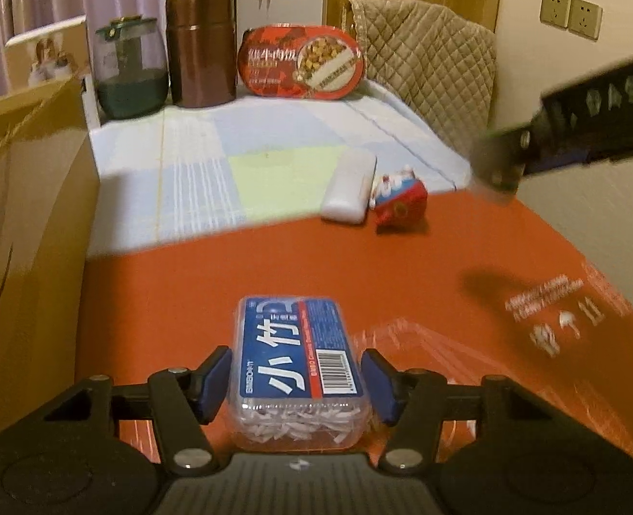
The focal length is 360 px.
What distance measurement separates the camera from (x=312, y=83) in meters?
0.544

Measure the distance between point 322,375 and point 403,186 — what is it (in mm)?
188

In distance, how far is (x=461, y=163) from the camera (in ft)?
1.362

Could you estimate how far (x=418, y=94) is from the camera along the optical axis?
0.702 m

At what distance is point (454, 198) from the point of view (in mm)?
348

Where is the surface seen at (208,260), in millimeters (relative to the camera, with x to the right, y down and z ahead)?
(-79, 2, 256)

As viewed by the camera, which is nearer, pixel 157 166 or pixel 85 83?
pixel 157 166

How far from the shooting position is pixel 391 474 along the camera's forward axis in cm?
5.7

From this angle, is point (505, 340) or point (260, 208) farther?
point (260, 208)

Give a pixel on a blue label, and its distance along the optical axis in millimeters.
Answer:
(300, 371), 130 millimeters

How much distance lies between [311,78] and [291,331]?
1.665 ft

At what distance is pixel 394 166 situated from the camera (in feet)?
1.273

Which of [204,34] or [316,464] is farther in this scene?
[204,34]

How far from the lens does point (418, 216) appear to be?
0.289m

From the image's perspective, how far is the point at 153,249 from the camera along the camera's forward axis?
262mm

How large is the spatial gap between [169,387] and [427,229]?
262mm

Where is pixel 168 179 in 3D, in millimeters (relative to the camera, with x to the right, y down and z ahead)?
(-152, -82, 344)

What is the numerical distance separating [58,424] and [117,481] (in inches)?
0.95
